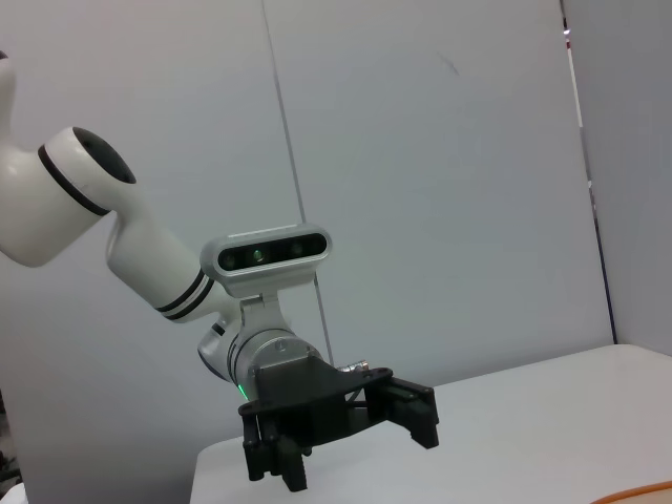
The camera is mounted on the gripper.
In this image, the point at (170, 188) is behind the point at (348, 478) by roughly 0.21 metres.
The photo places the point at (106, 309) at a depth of 0.86 metres.
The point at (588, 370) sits 0.85 metres from the camera.
